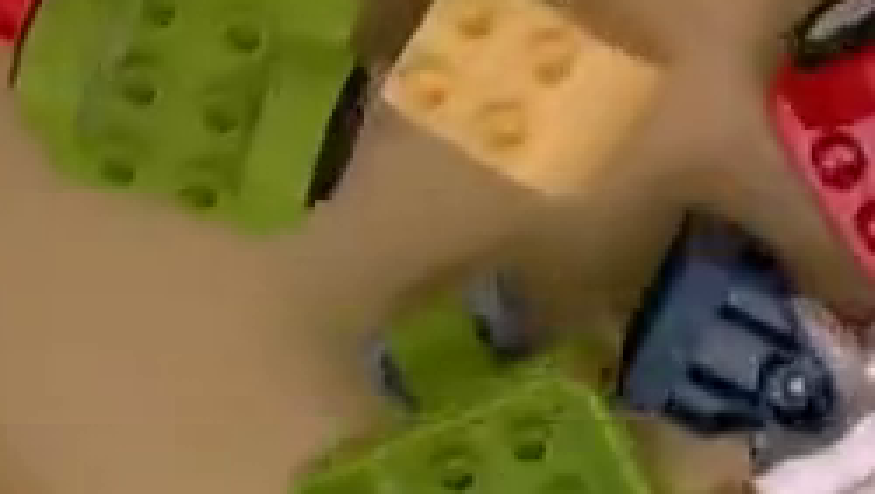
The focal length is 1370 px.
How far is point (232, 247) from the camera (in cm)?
28.6
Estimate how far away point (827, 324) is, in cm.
26.1
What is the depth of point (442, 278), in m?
0.287
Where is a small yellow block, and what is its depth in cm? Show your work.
Position in the image: (502, 75)
Endpoints: (422, 27), (617, 144)
Apparent span = √((617 − 422)² + (144 − 27)²) = 227 px
Physical span ≈ 4.3 cm
Depth = focal length × physical span ÷ apparent span = 1370 × 4.3 ÷ 227 = 26.0 cm
